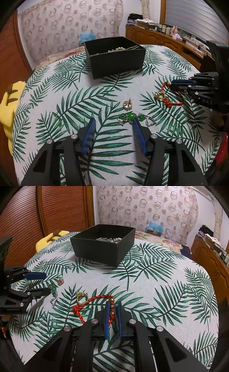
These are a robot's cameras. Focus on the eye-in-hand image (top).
am i right that the palm-print tablecloth at 60,91 is further from camera than the gold flower earring at 127,105 -> Yep.
What's the distance to point 158,51 from the camera position? -> 0.306 metres.
Say the depth of the black box at 116,63. -> 0.173 metres.
Guess how far point 89,166 is from the lens. -> 0.085 metres.
the depth at point 111,168? -> 0.084 metres.
depth of point 104,49 -> 0.251 metres.
Depth reading at point 58,49? -> 1.450 metres.
